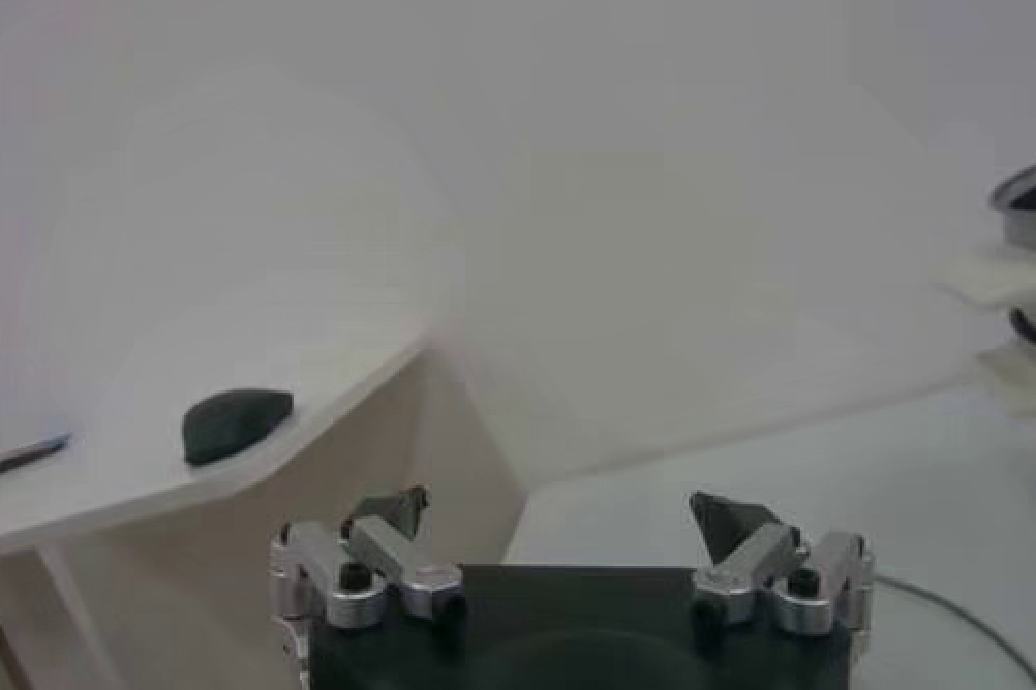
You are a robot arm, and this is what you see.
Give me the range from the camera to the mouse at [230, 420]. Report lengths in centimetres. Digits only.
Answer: 48.7
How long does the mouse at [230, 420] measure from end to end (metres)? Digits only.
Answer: 0.088
